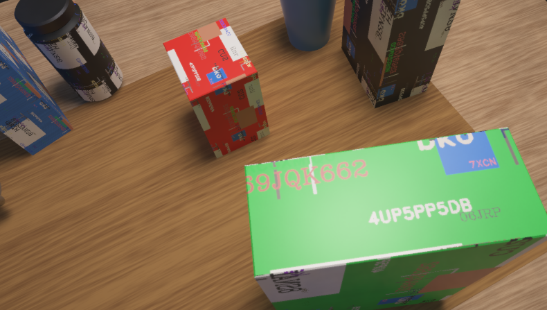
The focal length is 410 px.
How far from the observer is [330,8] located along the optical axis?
1.576 ft

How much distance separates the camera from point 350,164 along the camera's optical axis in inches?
9.02

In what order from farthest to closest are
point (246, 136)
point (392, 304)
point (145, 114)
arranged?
point (145, 114) > point (246, 136) > point (392, 304)

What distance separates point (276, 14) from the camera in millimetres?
577

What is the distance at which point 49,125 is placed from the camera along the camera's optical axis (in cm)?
49.0

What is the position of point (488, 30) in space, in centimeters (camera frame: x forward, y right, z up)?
(52.8, 27.7, 16.0)

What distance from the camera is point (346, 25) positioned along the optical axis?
0.49 m

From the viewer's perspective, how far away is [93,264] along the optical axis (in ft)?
1.43

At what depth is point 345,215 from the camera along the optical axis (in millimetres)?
216

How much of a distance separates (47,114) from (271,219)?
0.37 meters

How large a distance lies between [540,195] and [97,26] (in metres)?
0.60

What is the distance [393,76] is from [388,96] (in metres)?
0.04

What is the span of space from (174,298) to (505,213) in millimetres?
316

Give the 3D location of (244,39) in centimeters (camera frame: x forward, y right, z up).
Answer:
(55.9, -3.9, 15.6)

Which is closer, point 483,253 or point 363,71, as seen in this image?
point 483,253

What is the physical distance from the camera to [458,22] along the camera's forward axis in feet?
1.77

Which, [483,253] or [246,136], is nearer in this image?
[483,253]

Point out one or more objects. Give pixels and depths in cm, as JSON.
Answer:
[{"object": "jar", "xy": [68, 42], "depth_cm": 44.2}, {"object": "box", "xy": [390, 222], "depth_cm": 21.2}]
